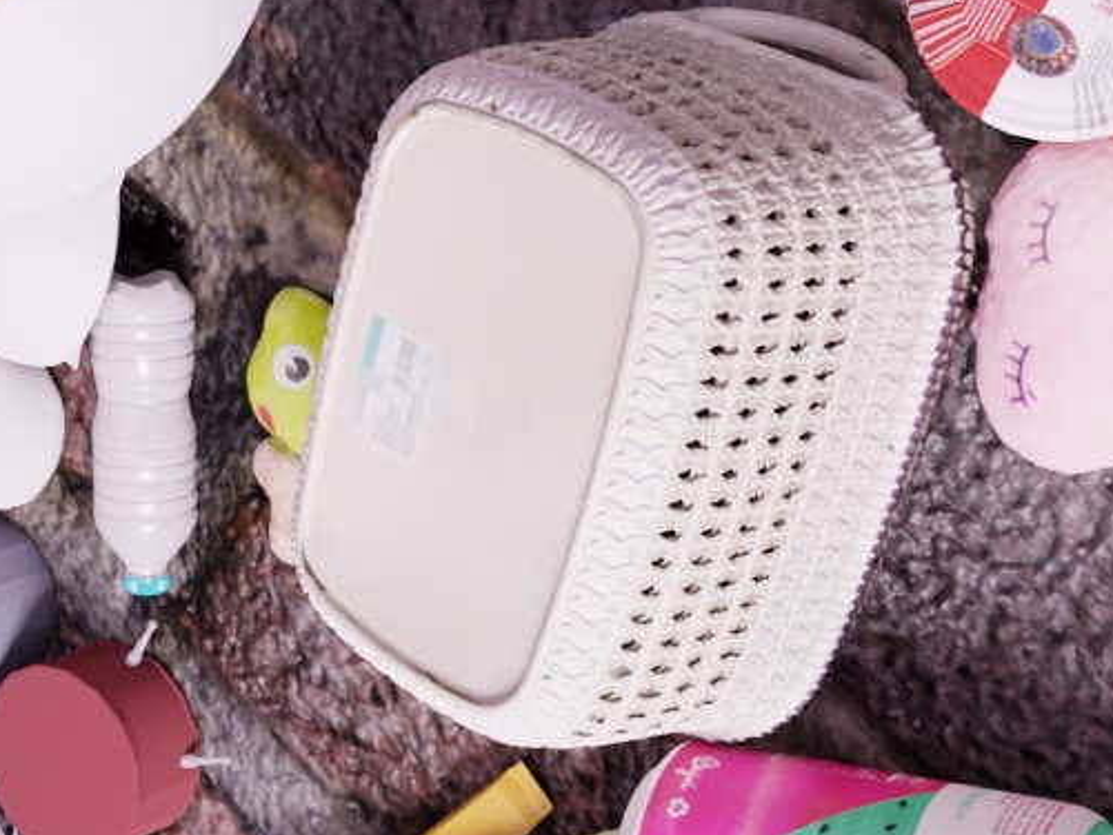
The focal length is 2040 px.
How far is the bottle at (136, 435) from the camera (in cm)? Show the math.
Edge pixels: (142, 276), (146, 596)
Actual size ≈ 13.5 cm
Apparent size = √((146 − 142)² + (596 − 276)²) = 320 px
Depth = focal length × actual size / apparent size = 2040 × 13.5 / 320 = 86.1 cm
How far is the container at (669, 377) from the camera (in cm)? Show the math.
Edge pixels: (636, 14), (636, 740)
Actual size ≈ 24.1 cm
Apparent size = 740 − 14 = 726 px
Depth = focal length × actual size / apparent size = 2040 × 24.1 / 726 = 67.7 cm
